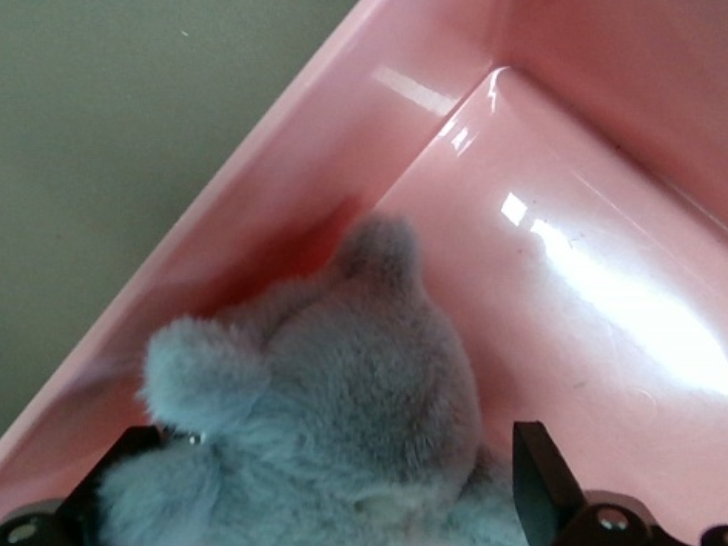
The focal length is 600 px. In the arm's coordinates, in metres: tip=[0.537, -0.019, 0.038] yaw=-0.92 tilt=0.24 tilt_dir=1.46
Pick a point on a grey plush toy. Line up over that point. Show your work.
Grey plush toy: pixel (327, 458)
Where the gripper would land: (337, 435)
Error right in the picture ~ 0.006 m
Error up in the picture ~ 0.007 m, ignoring height (the point only appears below the landing spot because of the viewpoint)
Picture right, in the arm's axes = (cos(yaw), sin(yaw)) = (cos(-0.92), sin(-0.92)) = (0.606, -0.796)
Picture up, in the arm's axes = (-sin(yaw), cos(yaw)) = (0.796, 0.606)
Move = error right * picture right + error up * picture up = 0.006 * (0.606, -0.796) + 0.007 * (0.796, 0.606) = (0.009, -0.001) m
Target = tip + move = (0.537, -0.019) + (0.009, -0.001) = (0.546, -0.020) m
Length of the move = sqrt(0.009**2 + (-0.001)**2) = 0.009 m
Lined up already (within 0.02 m)? 0.009 < 0.02, so yes
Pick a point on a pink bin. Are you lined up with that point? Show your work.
Pink bin: pixel (611, 122)
Where the gripper would land: (337, 435)
Error right in the picture ~ 0.081 m
Error up in the picture ~ 0.090 m
Picture right, in the arm's axes = (cos(yaw), sin(yaw)) = (cos(-0.92), sin(-0.92)) = (0.606, -0.796)
Picture up, in the arm's axes = (-sin(yaw), cos(yaw)) = (0.796, 0.606)
Move = error right * picture right + error up * picture up = 0.081 * (0.606, -0.796) + 0.090 * (0.796, 0.606) = (0.121, -0.010) m
Target = tip + move = (0.537, -0.019) + (0.121, -0.010) = (0.658, -0.029) m
Length of the move = sqrt(0.121**2 + (-0.010)**2) = 0.121 m
Lined up (within 0.02 m)? 0.121 >= 0.02, so no
